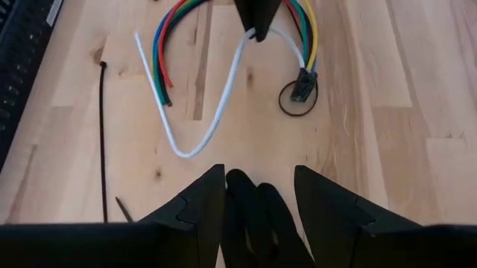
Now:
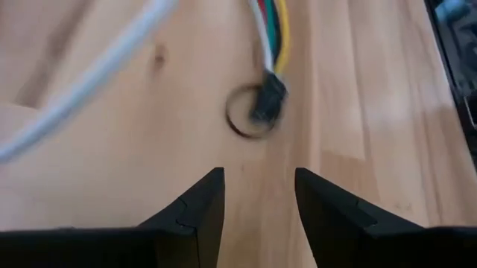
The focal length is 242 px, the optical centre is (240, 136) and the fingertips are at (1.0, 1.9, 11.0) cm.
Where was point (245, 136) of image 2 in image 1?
[296, 116]
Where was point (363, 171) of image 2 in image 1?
[412, 116]
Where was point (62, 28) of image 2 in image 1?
[199, 76]
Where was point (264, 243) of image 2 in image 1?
[338, 172]
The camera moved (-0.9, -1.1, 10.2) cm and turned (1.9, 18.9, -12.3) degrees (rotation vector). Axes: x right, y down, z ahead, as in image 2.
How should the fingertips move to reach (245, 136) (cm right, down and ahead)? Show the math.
In image 1: (296, 116)
Lens distortion: too large to triangulate
Estimated depth ≈ 16.6 cm
Right of the camera = (x - centre x) × depth / focal length = (245 - 240) × 16.6 / 242 = 0.3 cm
Down from the camera = (y - centre y) × depth / focal length = (136 - 136) × 16.6 / 242 = 0.0 cm
From the fingertips = (right, down, depth) - fingertips = (0.3, 0.0, 16.6) - (1.0, 1.9, 11.0) = (-0.7, -1.9, 5.6) cm
Would closing now pinch that exact spot? no
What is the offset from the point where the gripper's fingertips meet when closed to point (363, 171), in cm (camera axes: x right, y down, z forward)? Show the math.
In image 1: (412, 116)
Lens distortion: small
With the camera's turn undone = (412, 116) rotated by (-1.9, -18.9, 12.3) degrees = (312, 150)
Shift in x = 312 - 363 = -51 px
Pixels from centre = 312 - 240 = 72 px
Depth = (focal length × move right - pixels from centre × move ahead) / shift = (242 × (-0.9) - 72 × 10.2) / (-51) = (-217.8 - 734.4) / (-51) = -952.2 / (-51) = 18.7 cm
Right of the camera = (x - centre x) × depth / focal length = (363 - 240) × 18.7 / 242 = 9.5 cm
Down from the camera = (y - centre y) × depth / focal length = (171 - 136) × 18.7 / 242 = 2.7 cm
From the fingertips = (right, down, depth) - fingertips = (9.5, 2.7, 18.7) - (1.0, 1.9, 11.0) = (8.5, 0.8, 7.7) cm
Would closing now pinch that exact spot? no
